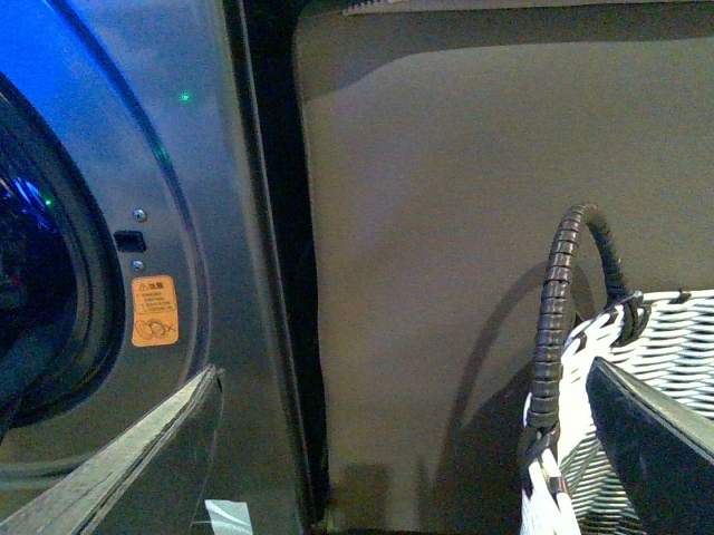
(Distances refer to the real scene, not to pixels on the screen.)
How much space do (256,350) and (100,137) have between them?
0.553 feet

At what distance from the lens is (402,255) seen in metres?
0.299

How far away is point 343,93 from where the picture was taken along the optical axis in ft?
0.834

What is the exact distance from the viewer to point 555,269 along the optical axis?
0.181m

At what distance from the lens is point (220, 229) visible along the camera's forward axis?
278 mm

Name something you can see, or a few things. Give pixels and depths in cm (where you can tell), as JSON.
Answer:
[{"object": "brown panel", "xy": [446, 222], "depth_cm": 28.4}, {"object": "machine", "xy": [180, 167], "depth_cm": 26.2}, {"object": "black corrugated cable", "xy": [555, 323]}, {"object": "woven white basket", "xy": [658, 334], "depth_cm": 28.1}]

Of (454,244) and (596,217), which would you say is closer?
(596,217)

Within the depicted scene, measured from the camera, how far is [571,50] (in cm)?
23.4

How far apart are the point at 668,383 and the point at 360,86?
11.31 inches

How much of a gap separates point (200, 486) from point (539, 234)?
25.2cm

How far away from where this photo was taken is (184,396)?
0.289 ft

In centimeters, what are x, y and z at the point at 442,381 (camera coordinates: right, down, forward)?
(6.6, 8.4, 34.3)

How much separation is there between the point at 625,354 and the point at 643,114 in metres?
0.147

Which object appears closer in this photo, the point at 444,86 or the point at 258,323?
the point at 444,86

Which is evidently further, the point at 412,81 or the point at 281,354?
the point at 281,354

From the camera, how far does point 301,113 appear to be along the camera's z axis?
0.868ft

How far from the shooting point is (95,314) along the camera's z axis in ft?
1.058

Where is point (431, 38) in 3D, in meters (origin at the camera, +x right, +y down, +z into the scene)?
(0.040, -0.126, 0.237)
